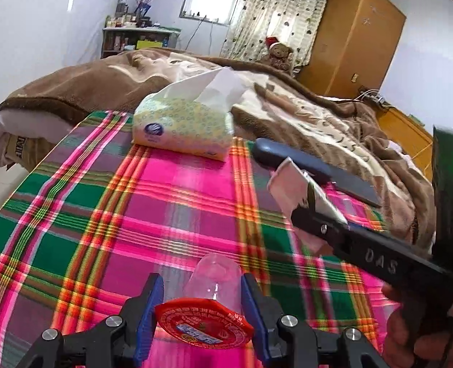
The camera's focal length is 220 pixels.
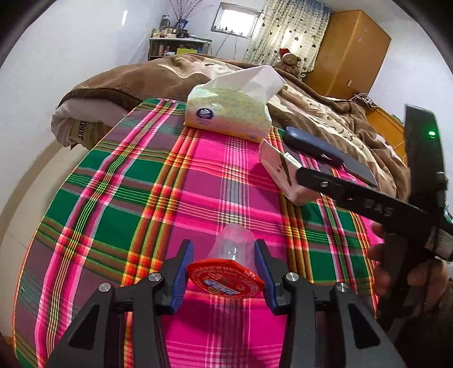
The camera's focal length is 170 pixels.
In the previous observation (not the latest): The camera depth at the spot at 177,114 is 11.1 in.
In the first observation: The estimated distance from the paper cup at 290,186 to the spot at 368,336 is 7.4 in.
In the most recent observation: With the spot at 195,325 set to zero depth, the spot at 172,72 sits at 13.5 in.
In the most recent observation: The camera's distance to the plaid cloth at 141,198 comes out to 6.1 in.
